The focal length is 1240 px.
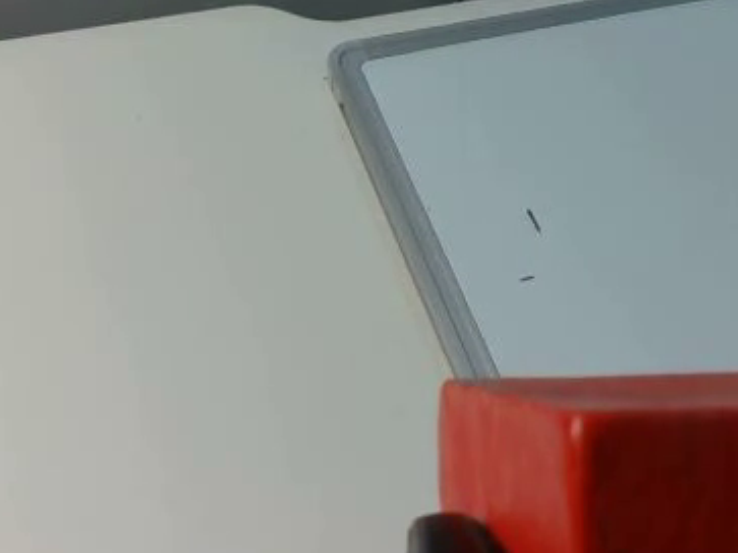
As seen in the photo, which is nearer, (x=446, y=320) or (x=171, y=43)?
(x=446, y=320)

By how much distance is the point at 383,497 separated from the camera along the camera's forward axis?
53.3 centimetres

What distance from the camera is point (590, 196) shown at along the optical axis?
0.64 metres

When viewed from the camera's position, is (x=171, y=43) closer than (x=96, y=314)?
No

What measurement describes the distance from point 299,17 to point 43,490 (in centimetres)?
34.1

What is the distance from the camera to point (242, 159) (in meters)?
0.66

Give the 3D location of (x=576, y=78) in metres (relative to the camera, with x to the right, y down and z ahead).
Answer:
(0.115, -0.111, 0.702)

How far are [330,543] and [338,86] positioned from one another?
0.28m

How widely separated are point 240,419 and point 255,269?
88mm

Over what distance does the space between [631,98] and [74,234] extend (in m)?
0.31

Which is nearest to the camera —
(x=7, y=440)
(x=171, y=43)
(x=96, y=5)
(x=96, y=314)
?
(x=7, y=440)

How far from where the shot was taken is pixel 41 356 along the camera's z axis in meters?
0.57

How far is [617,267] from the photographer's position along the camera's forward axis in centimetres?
61.3

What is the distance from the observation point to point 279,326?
0.59 meters

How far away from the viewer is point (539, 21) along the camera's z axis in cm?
73.2

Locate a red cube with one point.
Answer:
(698, 537)

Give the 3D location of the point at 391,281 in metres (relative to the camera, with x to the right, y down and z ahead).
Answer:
(0.011, 0.002, 0.610)

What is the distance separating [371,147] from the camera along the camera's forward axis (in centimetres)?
66.5
